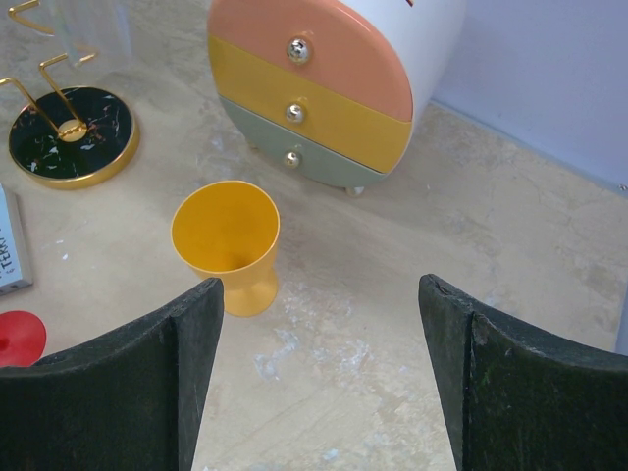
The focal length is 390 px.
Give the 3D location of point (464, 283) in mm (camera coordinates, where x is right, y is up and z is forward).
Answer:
(180, -53, 480)

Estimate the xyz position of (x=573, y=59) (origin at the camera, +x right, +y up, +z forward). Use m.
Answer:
(0.317, 0.227, 0.477)

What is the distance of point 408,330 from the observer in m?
0.450

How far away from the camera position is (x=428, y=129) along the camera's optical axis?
0.575m

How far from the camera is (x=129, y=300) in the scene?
0.437 meters

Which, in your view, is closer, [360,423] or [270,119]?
[360,423]

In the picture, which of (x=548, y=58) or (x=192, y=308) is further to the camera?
(x=548, y=58)

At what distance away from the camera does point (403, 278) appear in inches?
18.73

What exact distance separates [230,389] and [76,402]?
0.376m

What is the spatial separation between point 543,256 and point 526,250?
23 mm

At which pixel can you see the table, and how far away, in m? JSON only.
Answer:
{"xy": [392, 373], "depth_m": 0.429}

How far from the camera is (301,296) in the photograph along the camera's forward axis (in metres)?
0.456

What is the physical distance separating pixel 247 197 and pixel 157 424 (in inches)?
10.04

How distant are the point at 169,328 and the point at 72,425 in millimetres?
38

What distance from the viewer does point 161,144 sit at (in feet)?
1.720

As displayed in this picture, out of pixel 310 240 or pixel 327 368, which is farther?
pixel 310 240

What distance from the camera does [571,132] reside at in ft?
1.817

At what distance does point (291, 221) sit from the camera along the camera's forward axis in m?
0.494
